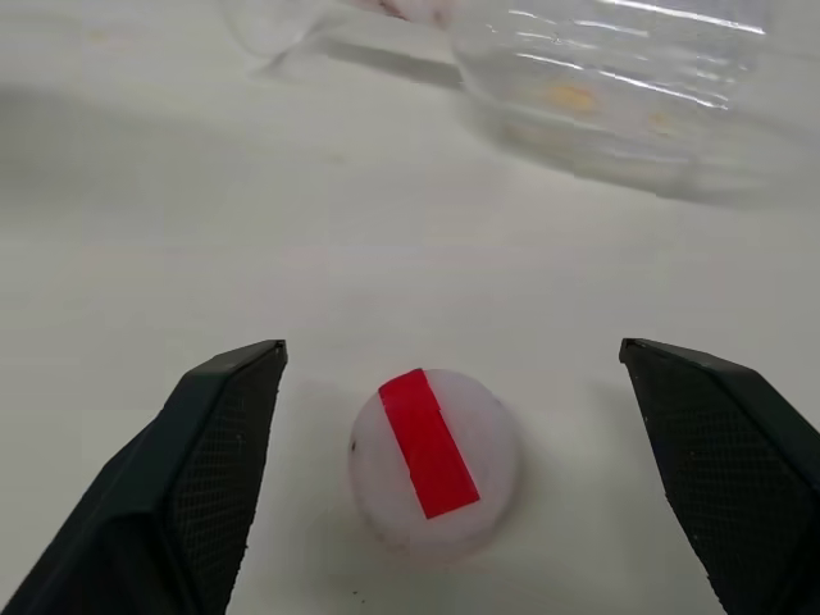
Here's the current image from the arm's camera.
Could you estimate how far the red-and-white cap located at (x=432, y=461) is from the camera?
10 centimeters
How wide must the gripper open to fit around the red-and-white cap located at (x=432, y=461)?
3 centimeters
